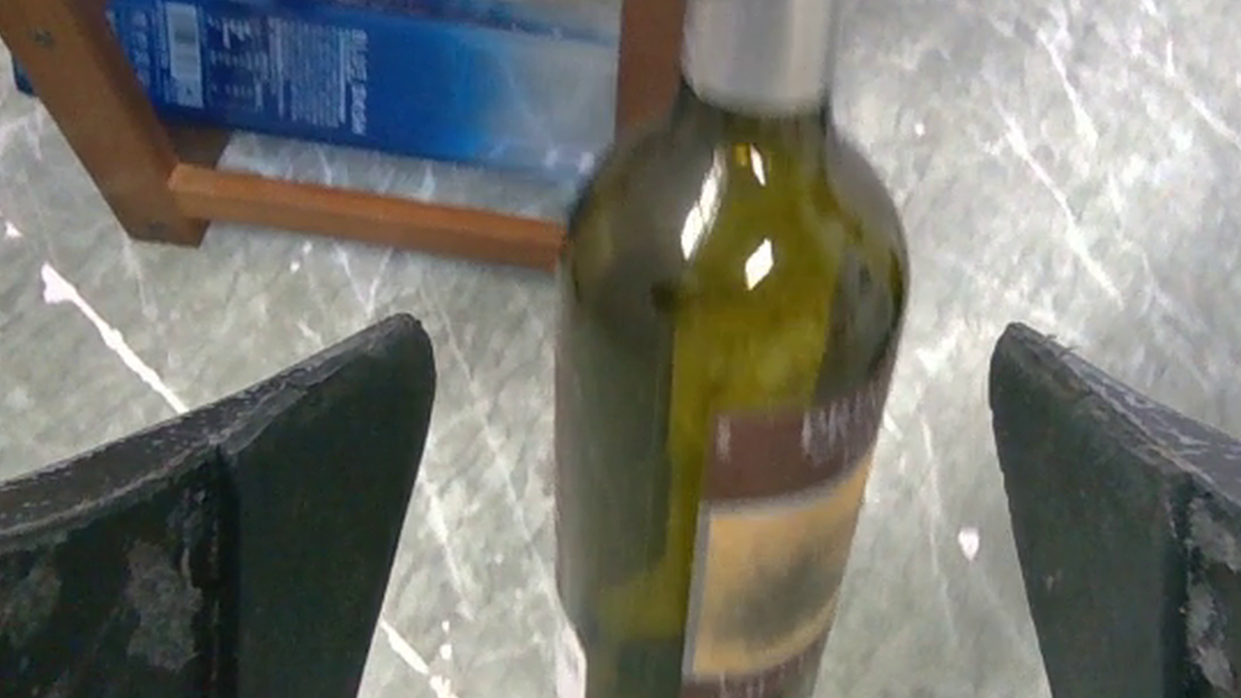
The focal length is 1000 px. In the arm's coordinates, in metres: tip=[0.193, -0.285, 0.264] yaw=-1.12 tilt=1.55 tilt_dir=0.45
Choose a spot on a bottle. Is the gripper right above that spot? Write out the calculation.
Bottle: at (733, 256)
Where the gripper would land: (662, 506)
Offset right in the image ≈ 0.006 m
Offset up in the image ≈ 0.028 m
Image right, in the arm's axes = (cos(yaw), sin(yaw)) = (cos(-1.12), sin(-1.12)) = (0.436, -0.900)
Image up, in the arm's axes = (-sin(yaw), cos(yaw)) = (0.900, 0.436)
Move = offset right · image right + offset up · image up = 0.006 · (0.436, -0.900) + 0.028 · (0.900, 0.436) = (0.028, 0.007) m
Target = tip + move = (0.193, -0.285) + (0.028, 0.007) = (0.221, -0.278) m
Length of the move = √(0.028² + 0.007²) = 0.029 m
Lined up (within 0.02 m)? 0.029 ≥ 0.02, so no
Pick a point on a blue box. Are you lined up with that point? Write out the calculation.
Blue box: at (300, 54)
Where the gripper would land: (662, 506)
Offset right in the image ≈ -0.146 m
Offset up in the image ≈ 0.210 m
Image right, in the arm's axes = (cos(yaw), sin(yaw)) = (cos(-1.12), sin(-1.12)) = (0.436, -0.900)
Image up, in the arm's axes = (-sin(yaw), cos(yaw)) = (0.900, 0.436)
Move = offset right · image right + offset up · image up = -0.146 · (0.436, -0.900) + 0.210 · (0.900, 0.436) = (0.125, 0.223) m
Target = tip + move = (0.193, -0.285) + (0.125, 0.223) = (0.318, -0.062) m
Length of the move = √(0.125² + 0.223²) = 0.256 m
Lined up (within 0.02 m)? 0.256 ≥ 0.02, so no
